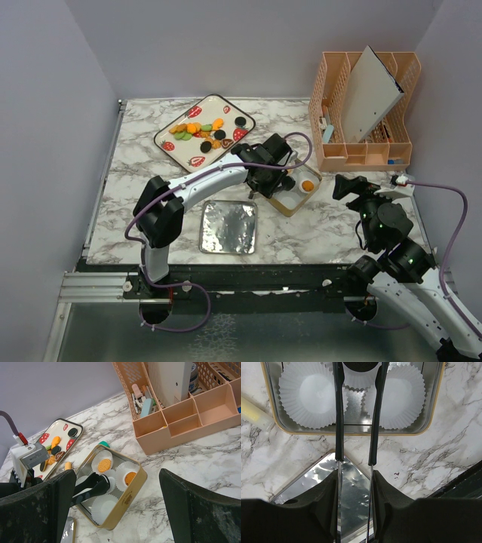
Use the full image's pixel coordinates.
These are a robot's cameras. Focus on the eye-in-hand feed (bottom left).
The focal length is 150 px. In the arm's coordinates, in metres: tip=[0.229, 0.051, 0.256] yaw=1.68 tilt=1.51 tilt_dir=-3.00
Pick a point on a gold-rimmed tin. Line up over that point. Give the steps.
Gold-rimmed tin: pixel (130, 501)
Going straight down, the gripper lands at: (165, 520)
Offset right in the picture ≈ -0.079 m
Offset up in the picture ≈ 0.051 m
Picture right, in the arm's axes = (cos(yaw), sin(yaw)) = (cos(1.68), sin(1.68)) = (-0.109, 0.994)
Picture up, in the arm's axes = (-sin(yaw), cos(yaw)) = (-0.994, -0.109)
Move = offset right × picture right + offset up × picture up = -0.079 × (-0.109, 0.994) + 0.051 × (-0.994, -0.109) = (-0.042, -0.084) m
Goal = tip + move = (0.229, 0.051) + (-0.042, -0.084) = (0.187, -0.033) m
Distance to move = √((-0.042)² + (-0.084)²) = 0.094 m
Lined up already (within 0.02 m)? 0.094 ≥ 0.02, so no
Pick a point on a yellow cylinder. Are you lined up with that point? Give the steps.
Yellow cylinder: pixel (68, 465)
Going straight down, the gripper lands at: (165, 520)
Offset right in the picture ≈ -0.312 m
Offset up in the picture ≈ 0.214 m
Picture right, in the arm's axes = (cos(yaw), sin(yaw)) = (cos(1.68), sin(1.68)) = (-0.109, 0.994)
Picture up, in the arm's axes = (-sin(yaw), cos(yaw)) = (-0.994, -0.109)
Move = offset right × picture right + offset up × picture up = -0.312 × (-0.109, 0.994) + 0.214 × (-0.994, -0.109) = (-0.179, -0.333) m
Goal = tip + move = (0.229, 0.051) + (-0.179, -0.333) = (0.050, -0.282) m
Distance to move = √((-0.179)² + (-0.333)²) = 0.378 m
Lined up (within 0.02 m)? 0.378 ≥ 0.02, so no
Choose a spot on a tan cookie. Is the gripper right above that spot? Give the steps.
Tan cookie: pixel (104, 465)
Going straight down, the gripper lands at: (165, 520)
Offset right in the picture ≈ -0.155 m
Offset up in the picture ≈ 0.173 m
Picture right, in the arm's axes = (cos(yaw), sin(yaw)) = (cos(1.68), sin(1.68)) = (-0.109, 0.994)
Picture up, in the arm's axes = (-sin(yaw), cos(yaw)) = (-0.994, -0.109)
Move = offset right × picture right + offset up × picture up = -0.155 × (-0.109, 0.994) + 0.173 × (-0.994, -0.109) = (-0.155, -0.173) m
Goal = tip + move = (0.229, 0.051) + (-0.155, -0.173) = (0.074, -0.122) m
Distance to move = √((-0.155)² + (-0.173)²) = 0.232 m
Lined up (within 0.02 m)? 0.232 ≥ 0.02, so no
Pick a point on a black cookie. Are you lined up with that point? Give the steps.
Black cookie: pixel (106, 482)
Going straight down, the gripper lands at: (165, 520)
Offset right in the picture ≈ -0.124 m
Offset up in the picture ≈ 0.091 m
Picture right, in the arm's axes = (cos(yaw), sin(yaw)) = (cos(1.68), sin(1.68)) = (-0.109, 0.994)
Picture up, in the arm's axes = (-sin(yaw), cos(yaw)) = (-0.994, -0.109)
Move = offset right × picture right + offset up × picture up = -0.124 × (-0.109, 0.994) + 0.091 × (-0.994, -0.109) = (-0.077, -0.133) m
Goal = tip + move = (0.229, 0.051) + (-0.077, -0.133) = (0.152, -0.082) m
Distance to move = √((-0.077)² + (-0.133)²) = 0.154 m
Lined up (within 0.02 m)? 0.154 ≥ 0.02, so no
